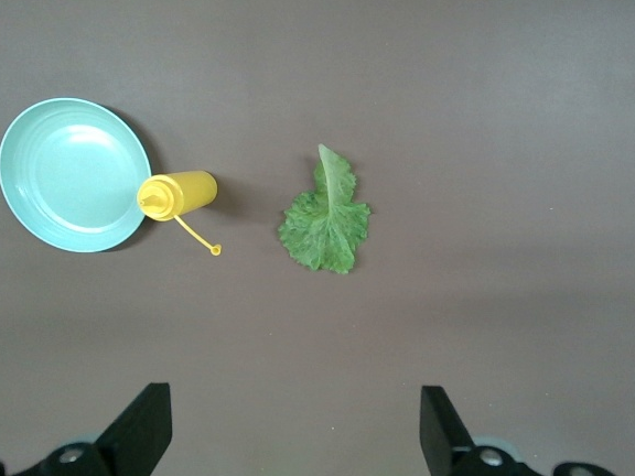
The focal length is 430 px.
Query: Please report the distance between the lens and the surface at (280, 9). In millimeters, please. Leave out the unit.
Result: 530
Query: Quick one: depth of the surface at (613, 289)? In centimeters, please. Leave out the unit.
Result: 58.6
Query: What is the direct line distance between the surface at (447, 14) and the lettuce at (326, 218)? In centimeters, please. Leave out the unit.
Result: 29.5
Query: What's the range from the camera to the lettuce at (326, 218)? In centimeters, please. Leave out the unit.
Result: 56.5
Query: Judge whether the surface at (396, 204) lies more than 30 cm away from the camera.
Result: yes
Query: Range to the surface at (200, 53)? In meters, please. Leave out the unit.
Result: 0.545
